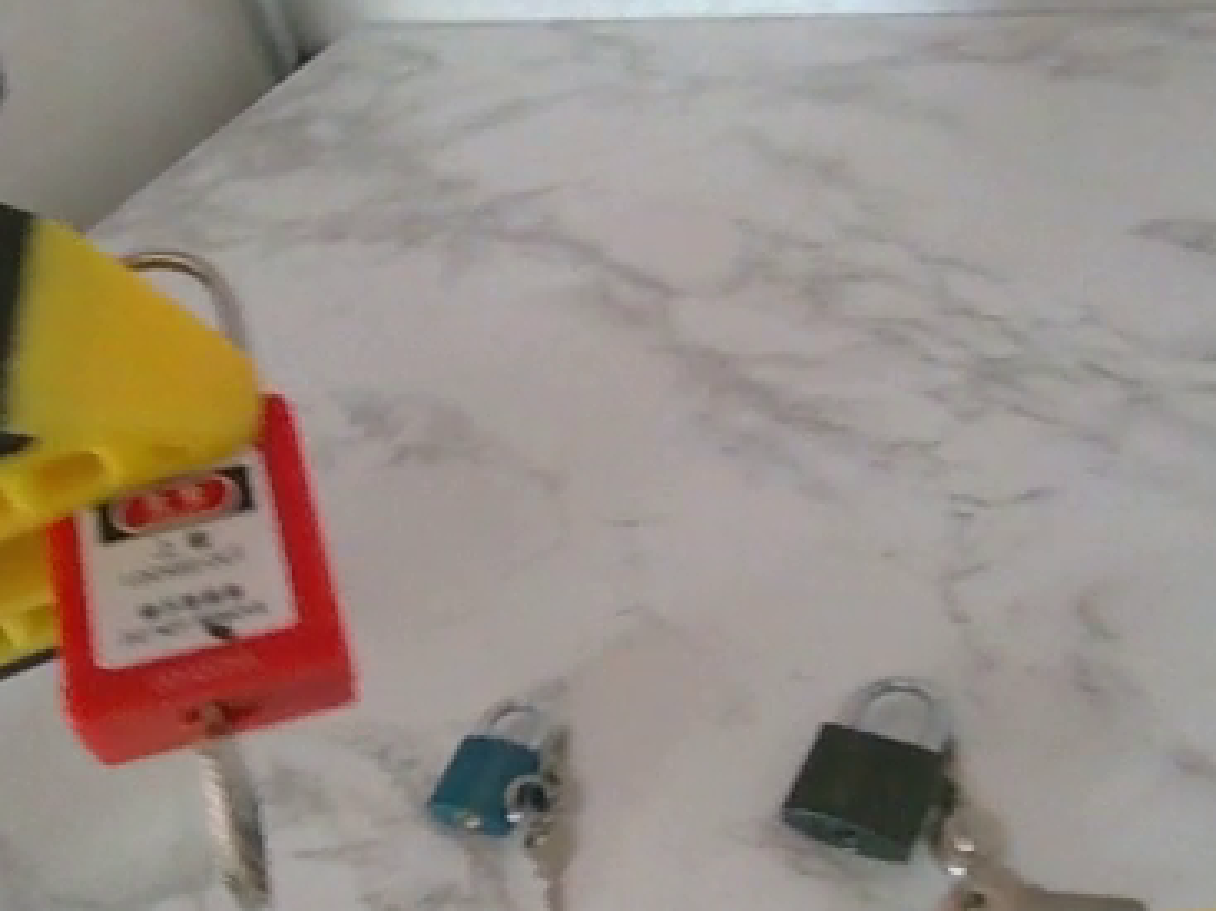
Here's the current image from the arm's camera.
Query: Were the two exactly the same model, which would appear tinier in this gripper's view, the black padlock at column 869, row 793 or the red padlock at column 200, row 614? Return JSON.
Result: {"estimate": "the black padlock"}
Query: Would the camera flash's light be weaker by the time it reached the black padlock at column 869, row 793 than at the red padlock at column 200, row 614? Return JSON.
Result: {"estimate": "yes"}
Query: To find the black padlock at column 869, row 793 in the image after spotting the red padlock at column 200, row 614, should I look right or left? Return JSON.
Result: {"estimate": "right"}
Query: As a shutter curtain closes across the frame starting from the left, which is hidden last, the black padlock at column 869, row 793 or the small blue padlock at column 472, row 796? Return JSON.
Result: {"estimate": "the black padlock"}
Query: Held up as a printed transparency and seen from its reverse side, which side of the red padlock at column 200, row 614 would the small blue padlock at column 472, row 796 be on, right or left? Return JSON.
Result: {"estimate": "left"}
